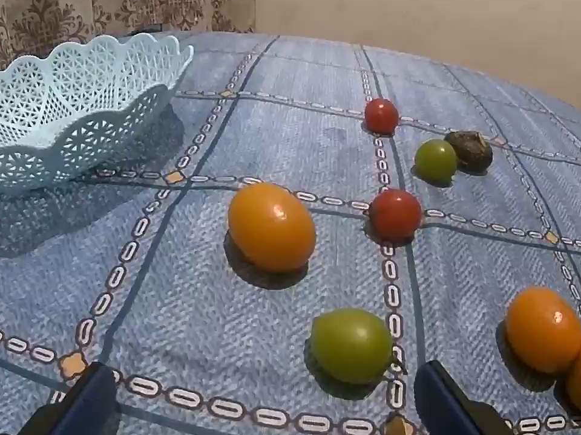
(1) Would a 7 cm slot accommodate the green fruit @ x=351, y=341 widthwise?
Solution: yes
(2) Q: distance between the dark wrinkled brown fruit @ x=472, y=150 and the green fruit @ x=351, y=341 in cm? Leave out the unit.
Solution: 19.6
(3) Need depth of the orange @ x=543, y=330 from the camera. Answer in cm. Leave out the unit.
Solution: 12.1
